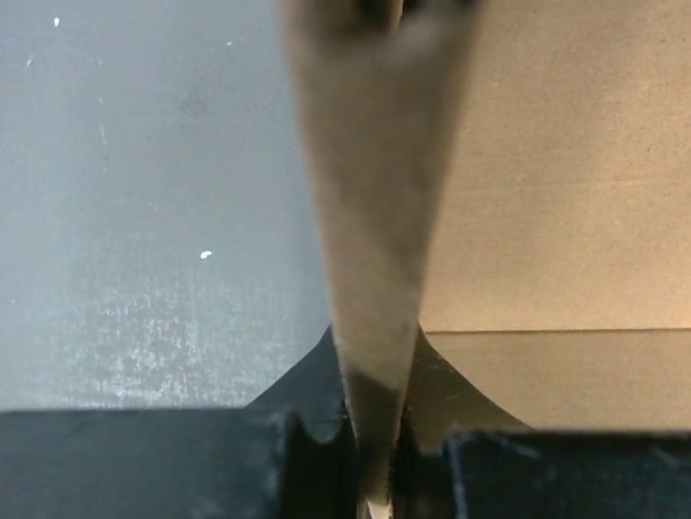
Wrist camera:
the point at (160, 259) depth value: 20.7 cm
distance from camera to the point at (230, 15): 20.7 cm
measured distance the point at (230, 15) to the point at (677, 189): 16.3 cm
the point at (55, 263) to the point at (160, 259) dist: 4.0 cm
